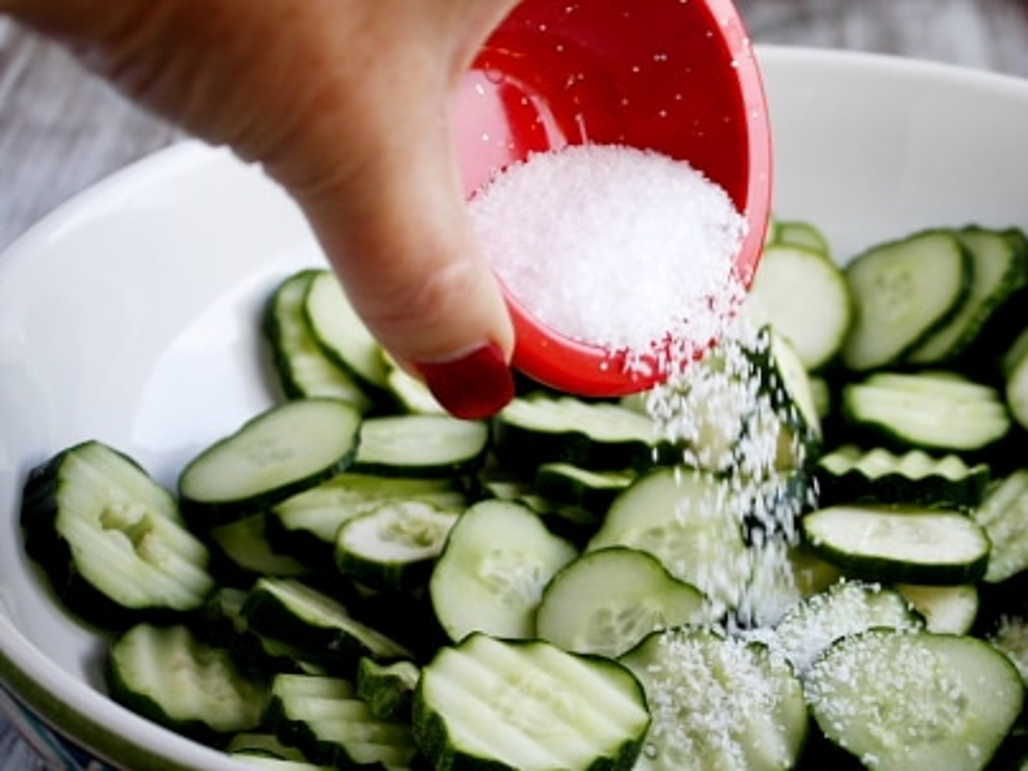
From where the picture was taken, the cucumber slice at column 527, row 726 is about 0.514 m away.
